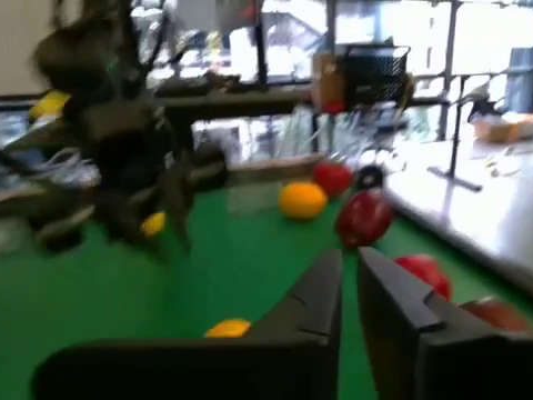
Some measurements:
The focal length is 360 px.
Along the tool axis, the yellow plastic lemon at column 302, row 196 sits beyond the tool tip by 425 mm.
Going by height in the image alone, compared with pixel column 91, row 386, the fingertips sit higher.
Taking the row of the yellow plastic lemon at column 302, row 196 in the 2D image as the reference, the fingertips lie below it.
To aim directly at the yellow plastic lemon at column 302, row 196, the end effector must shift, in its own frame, down.
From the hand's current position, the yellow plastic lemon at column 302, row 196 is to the left.
